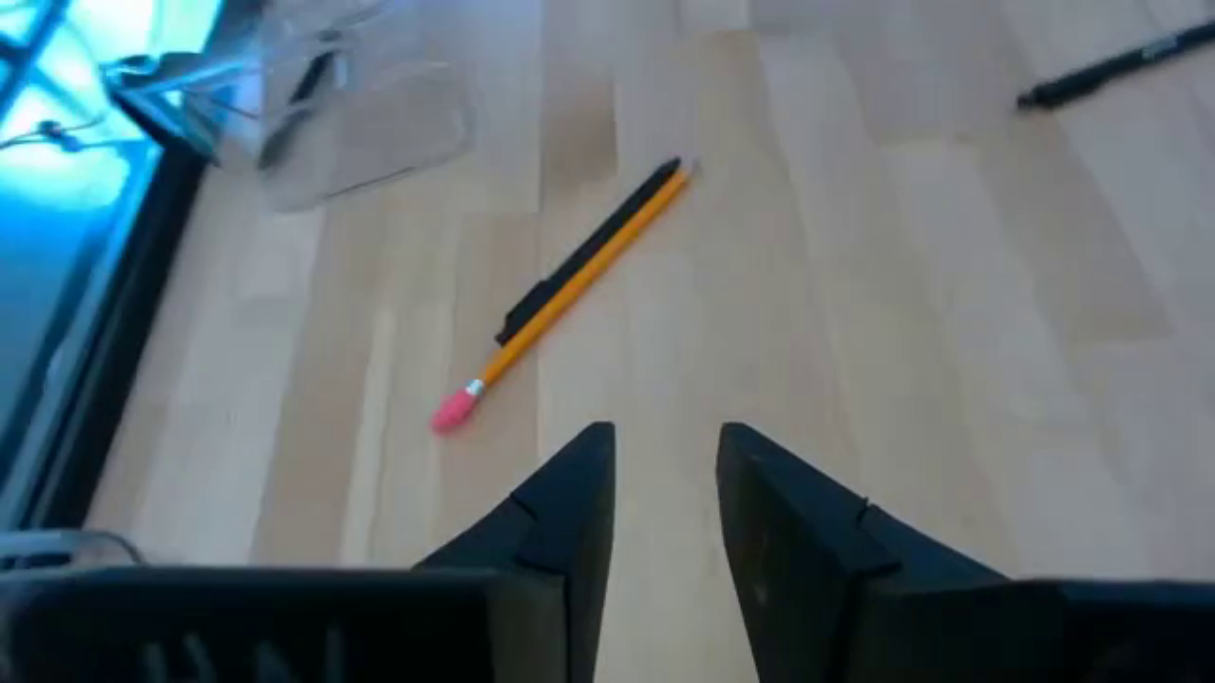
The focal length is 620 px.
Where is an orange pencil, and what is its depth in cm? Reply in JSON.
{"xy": [458, 406], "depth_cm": 30.0}
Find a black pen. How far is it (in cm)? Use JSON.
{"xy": [1060, 92], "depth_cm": 32.0}
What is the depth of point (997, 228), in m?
0.296
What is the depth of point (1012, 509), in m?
0.240
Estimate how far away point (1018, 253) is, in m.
0.289
